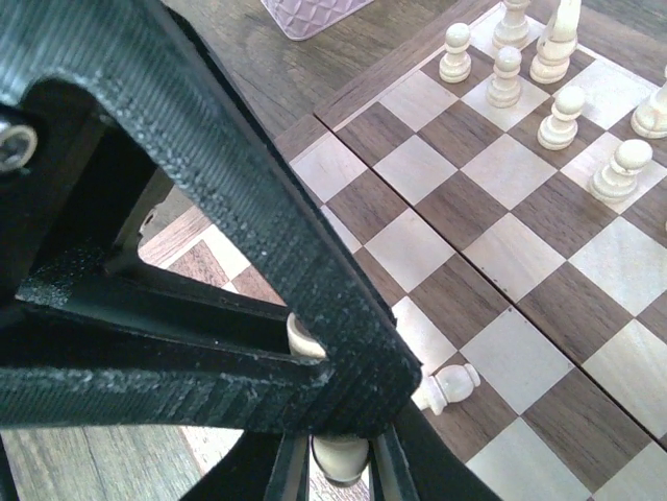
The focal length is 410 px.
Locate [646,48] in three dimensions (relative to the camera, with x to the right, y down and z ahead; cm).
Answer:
(15.1, -9.7, 19.3)

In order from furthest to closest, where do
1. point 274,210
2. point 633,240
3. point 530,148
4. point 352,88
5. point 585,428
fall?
1. point 352,88
2. point 530,148
3. point 633,240
4. point 585,428
5. point 274,210

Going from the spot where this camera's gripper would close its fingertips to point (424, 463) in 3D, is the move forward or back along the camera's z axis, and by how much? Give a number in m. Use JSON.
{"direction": "back", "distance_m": 0.038}

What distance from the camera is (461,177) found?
0.189m

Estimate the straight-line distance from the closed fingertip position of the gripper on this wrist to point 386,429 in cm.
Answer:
2.7

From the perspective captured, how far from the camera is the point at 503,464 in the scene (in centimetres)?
14.3

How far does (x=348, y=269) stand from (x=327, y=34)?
0.274 metres

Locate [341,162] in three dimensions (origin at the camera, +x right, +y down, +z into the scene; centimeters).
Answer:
(0.5, -4.5, 20.8)

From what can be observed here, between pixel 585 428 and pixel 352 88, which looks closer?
pixel 585 428

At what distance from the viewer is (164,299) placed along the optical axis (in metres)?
0.086

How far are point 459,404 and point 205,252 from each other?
138mm

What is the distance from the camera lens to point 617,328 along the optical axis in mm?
150

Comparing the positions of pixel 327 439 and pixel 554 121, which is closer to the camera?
pixel 327 439

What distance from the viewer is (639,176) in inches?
6.71

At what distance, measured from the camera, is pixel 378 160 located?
0.204m

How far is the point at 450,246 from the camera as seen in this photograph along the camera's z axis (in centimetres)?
17.7

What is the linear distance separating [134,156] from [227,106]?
0.141 ft

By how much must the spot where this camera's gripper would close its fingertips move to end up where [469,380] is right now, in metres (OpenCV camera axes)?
(0.051, 0.015, 0.058)

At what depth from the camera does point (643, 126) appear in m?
0.174

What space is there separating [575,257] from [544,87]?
90 mm

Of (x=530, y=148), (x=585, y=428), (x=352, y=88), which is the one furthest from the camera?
(x=352, y=88)

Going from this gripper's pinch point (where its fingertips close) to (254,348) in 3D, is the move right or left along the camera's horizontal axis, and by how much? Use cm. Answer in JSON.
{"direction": "left", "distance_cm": 1.8}

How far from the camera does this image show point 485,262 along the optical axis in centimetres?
17.1

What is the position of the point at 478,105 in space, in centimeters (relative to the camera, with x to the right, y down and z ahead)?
(7.4, -7.2, 20.2)

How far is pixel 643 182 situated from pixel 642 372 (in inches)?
3.12

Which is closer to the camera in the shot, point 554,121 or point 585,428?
point 585,428

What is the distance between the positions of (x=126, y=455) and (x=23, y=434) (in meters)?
0.069
